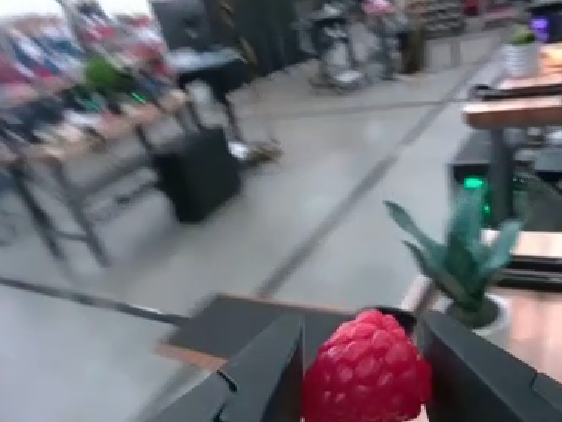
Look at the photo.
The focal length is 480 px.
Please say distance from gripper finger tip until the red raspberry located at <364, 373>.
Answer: 0.018 meters
